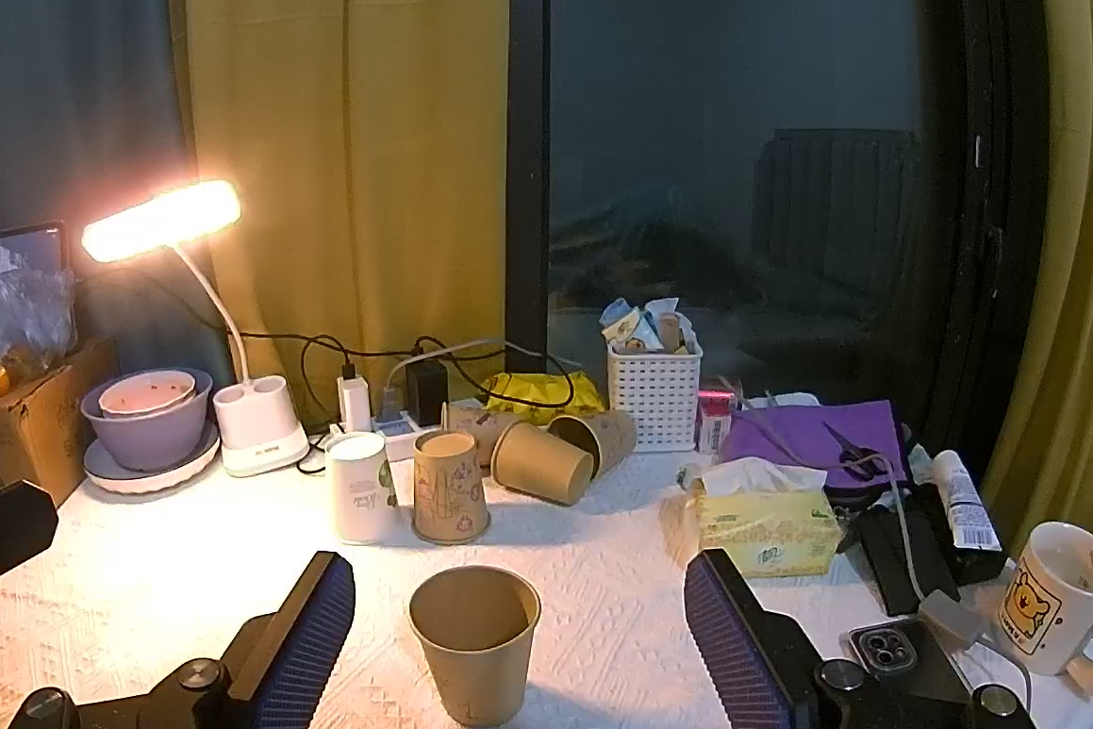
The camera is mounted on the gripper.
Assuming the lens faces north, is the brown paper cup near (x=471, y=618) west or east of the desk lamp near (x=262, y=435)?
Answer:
East.
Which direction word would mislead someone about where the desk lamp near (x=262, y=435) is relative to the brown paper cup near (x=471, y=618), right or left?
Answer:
Right.
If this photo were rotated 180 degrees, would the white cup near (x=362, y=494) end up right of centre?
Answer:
Yes.
